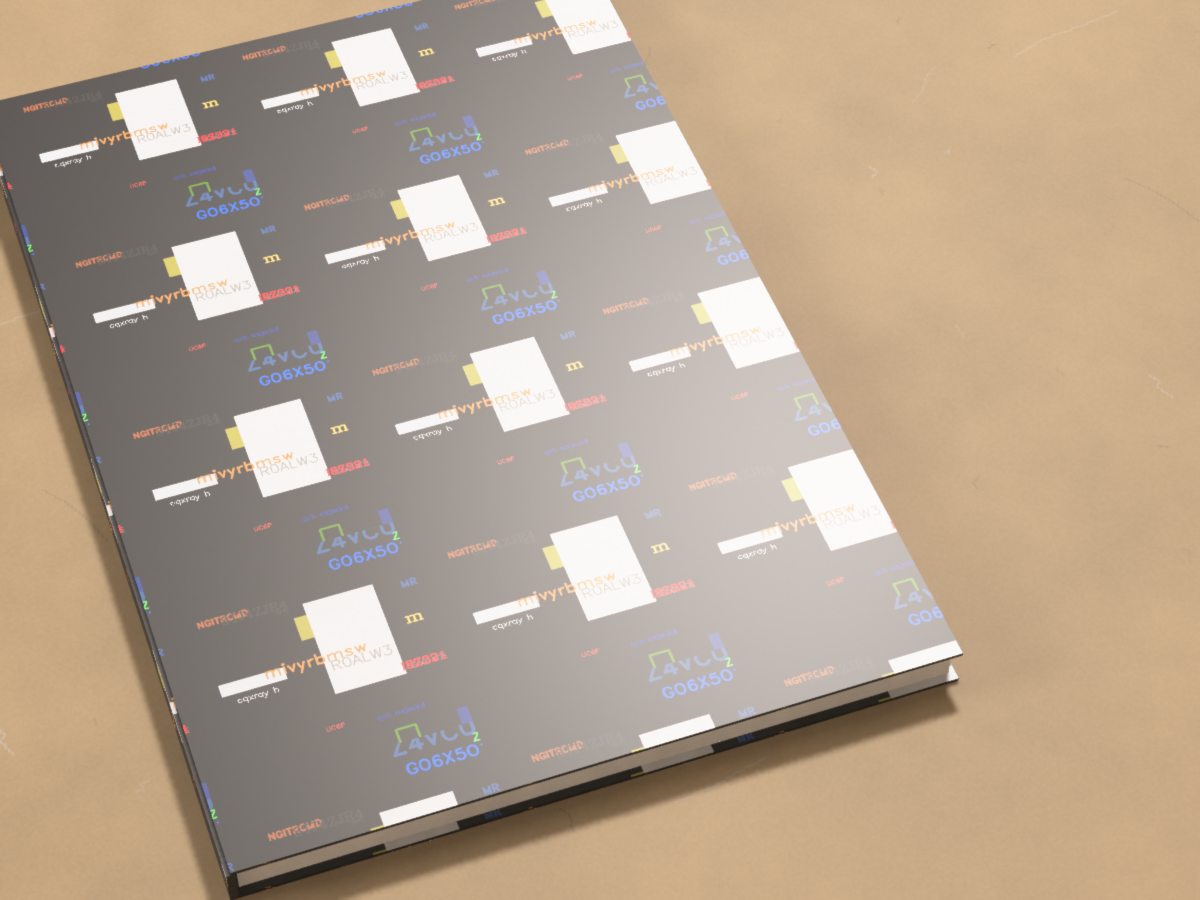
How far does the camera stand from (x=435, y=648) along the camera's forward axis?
62.2 cm

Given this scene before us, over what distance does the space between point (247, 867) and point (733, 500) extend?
0.138 meters

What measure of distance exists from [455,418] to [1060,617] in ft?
0.468

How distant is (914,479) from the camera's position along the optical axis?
0.665 metres

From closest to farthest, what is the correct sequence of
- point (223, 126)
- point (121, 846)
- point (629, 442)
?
point (121, 846), point (629, 442), point (223, 126)

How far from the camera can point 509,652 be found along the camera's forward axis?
0.621 metres

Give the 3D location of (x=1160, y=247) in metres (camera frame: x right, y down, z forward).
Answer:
(0.137, -0.049, 0.712)

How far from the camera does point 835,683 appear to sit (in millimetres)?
616

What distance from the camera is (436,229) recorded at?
2.302 feet

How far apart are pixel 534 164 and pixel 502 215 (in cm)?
1.9

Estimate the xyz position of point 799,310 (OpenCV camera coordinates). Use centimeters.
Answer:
(4.8, -3.3, 69.9)

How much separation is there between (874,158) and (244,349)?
0.553 feet

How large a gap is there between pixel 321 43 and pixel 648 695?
8.57 inches

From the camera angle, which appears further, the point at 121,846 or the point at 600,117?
the point at 600,117

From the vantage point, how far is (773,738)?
0.620 meters

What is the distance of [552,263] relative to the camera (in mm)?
694

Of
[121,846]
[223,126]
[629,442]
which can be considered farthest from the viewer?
[223,126]

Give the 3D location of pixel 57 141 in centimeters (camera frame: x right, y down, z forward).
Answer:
(-13.4, -7.6, 72.1)

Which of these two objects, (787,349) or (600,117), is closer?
(787,349)

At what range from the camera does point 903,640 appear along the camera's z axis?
62.4cm

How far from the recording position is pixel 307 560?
0.637 meters

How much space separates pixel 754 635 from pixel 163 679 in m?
0.126
